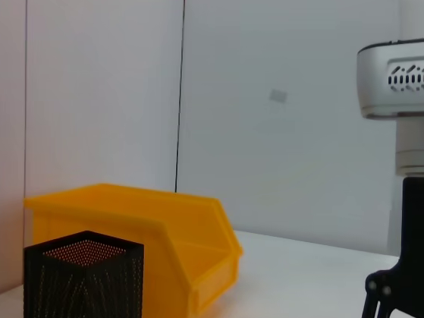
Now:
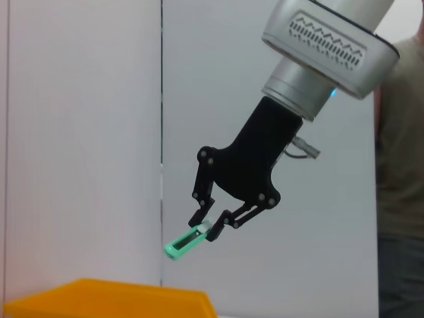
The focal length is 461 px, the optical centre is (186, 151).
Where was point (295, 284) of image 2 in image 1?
[306, 202]
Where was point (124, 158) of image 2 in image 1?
[141, 70]
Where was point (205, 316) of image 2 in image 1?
[216, 220]
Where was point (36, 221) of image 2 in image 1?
[54, 125]
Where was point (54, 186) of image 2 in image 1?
[72, 92]
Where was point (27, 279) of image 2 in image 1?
[46, 180]
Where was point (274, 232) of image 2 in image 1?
[289, 151]
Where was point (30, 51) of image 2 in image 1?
out of view
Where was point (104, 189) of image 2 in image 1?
[120, 100]
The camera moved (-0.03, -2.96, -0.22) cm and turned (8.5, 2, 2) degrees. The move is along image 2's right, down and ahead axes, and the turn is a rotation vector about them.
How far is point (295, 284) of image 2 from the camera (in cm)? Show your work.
In image 1: (306, 202)
Lens distortion: small
Corrected for the turn = (306, 202) rotated by (-8.5, -2, -2) degrees = (295, 268)
Shift in y = 268 − 284 = -16 px
Pixels from centre = 268 − 151 = 117 px
Depth = (focal length × move down − pixels from centre × move ahead) / shift = (461 × (-2.96) − 117 × (-0.22)) / (-16) = (-1364.56 − (-25.74)) / (-16) = -1338.82 / (-16) = 83.7 cm
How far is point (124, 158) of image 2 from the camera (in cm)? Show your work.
In image 1: (141, 70)
Lens distortion: small
Corrected for the turn = (141, 70) rotated by (-8.5, -2, -2) degrees = (124, 141)
Shift in y = 141 − 158 = -17 px
Pixels from centre = 141 − 151 = -10 px
Depth = (focal length × move down − pixels from centre × move ahead) / shift = (461 × (-2.96) − (-10) × (-0.22)) / (-17) = (-1364.56 − 2.2) / (-17) = -1366.76 / (-17) = 80.4 cm
